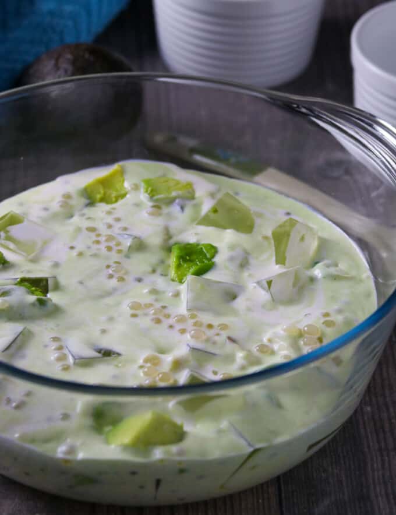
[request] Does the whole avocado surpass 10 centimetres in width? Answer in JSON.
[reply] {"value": false}
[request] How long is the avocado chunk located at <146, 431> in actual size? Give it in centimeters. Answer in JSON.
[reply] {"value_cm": 3.1}
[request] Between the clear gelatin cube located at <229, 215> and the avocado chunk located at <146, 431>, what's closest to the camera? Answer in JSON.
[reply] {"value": "avocado chunk"}
